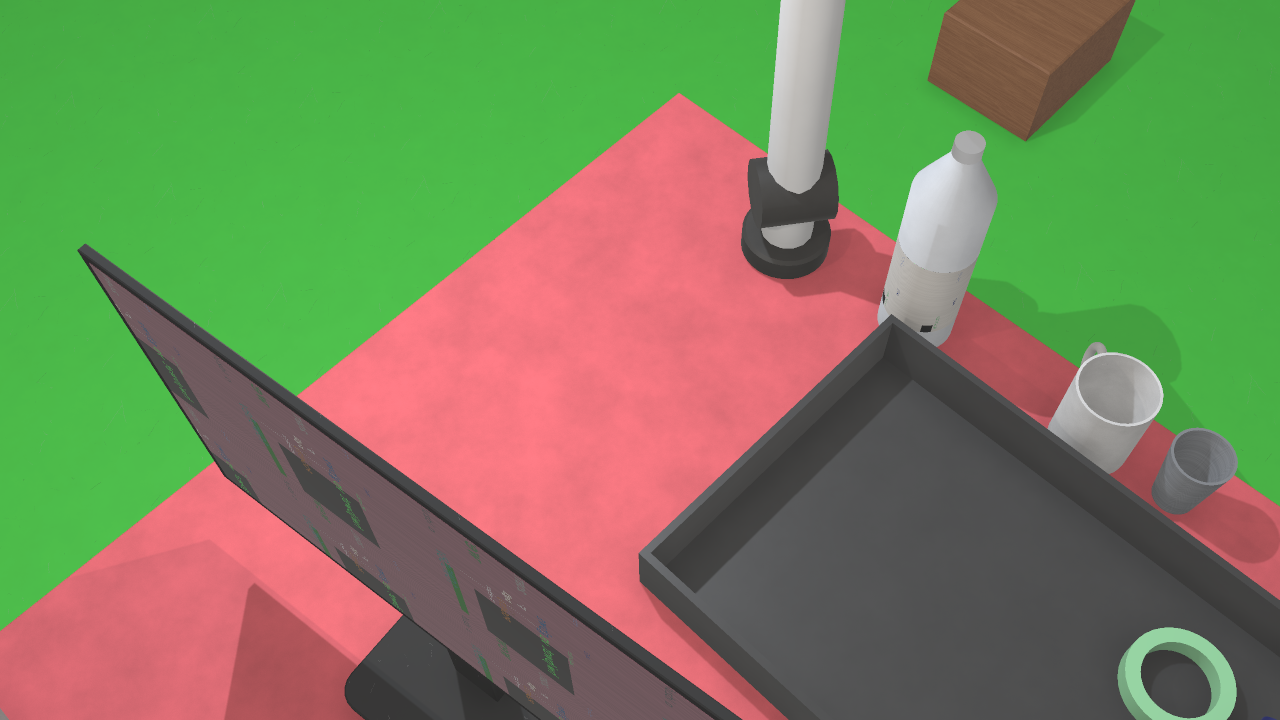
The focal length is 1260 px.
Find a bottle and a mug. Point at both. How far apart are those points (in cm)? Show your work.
Bottle: at (940, 240), depth ≈ 129.3 cm
Mug: at (1114, 400), depth ≈ 139.3 cm
Difference in the image plane ≈ 27.2 cm
Depth difference = 139.3 − 129.3 = 10.0 cm
Total distance = √(difference in the image plane² + depth difference²) = √(27.2² + 10.0²) = 29.0 cm
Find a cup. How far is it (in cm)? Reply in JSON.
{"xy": [1199, 463], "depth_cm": 134.2}
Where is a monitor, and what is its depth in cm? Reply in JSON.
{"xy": [403, 553], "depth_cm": 97.2}
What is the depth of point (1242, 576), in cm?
123.9
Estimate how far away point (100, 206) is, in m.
2.695
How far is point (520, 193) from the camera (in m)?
2.699
